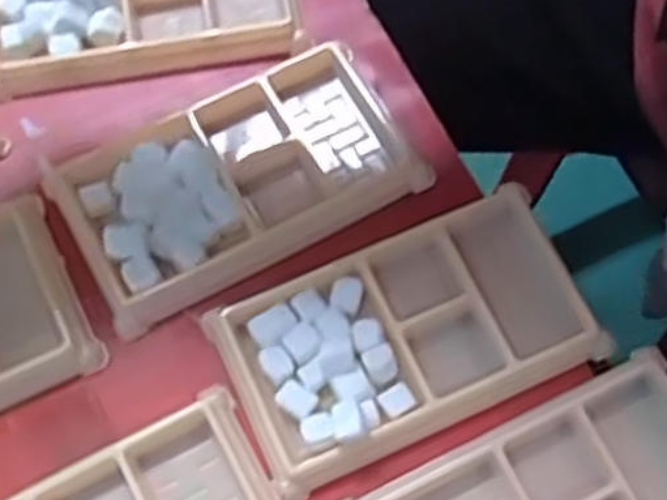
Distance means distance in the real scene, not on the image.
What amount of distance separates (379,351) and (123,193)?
0.121 m

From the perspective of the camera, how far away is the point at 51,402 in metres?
0.324

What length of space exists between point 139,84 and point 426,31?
0.647ft

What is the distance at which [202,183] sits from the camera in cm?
34.9

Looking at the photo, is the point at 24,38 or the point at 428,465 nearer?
the point at 428,465

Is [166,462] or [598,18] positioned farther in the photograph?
[598,18]

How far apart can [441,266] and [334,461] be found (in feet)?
0.296

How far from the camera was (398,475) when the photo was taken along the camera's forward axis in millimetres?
304

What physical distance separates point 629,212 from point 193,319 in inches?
33.32

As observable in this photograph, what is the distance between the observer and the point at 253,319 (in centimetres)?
32.8

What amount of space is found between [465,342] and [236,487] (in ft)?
0.332

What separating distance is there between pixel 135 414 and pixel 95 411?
0.57 inches

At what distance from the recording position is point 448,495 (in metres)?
0.300

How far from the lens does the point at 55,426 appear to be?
32.2 centimetres

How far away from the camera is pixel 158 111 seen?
1.284ft

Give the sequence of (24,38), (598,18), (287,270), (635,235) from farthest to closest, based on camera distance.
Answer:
(635,235) > (598,18) > (24,38) > (287,270)

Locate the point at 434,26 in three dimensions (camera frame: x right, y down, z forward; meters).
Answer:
(0.060, -0.130, 0.514)

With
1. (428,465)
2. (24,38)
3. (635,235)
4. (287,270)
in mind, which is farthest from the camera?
(635,235)

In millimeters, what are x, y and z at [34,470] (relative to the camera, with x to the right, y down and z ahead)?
(-108, 80, 314)

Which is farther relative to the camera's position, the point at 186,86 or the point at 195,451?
the point at 186,86

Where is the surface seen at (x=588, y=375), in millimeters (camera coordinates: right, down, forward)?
(97, 48, 315)

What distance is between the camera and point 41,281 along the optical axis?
0.343 meters
